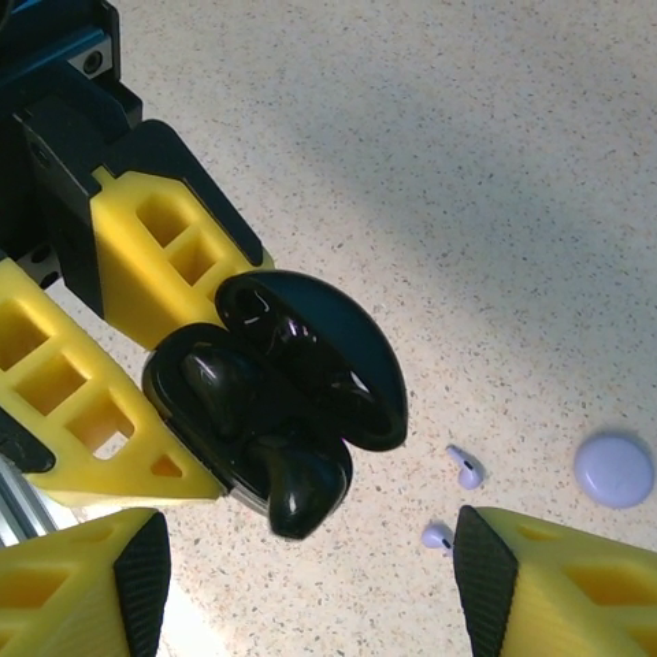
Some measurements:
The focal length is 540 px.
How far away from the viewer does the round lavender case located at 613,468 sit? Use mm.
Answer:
356mm
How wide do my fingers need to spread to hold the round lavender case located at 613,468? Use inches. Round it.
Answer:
2in
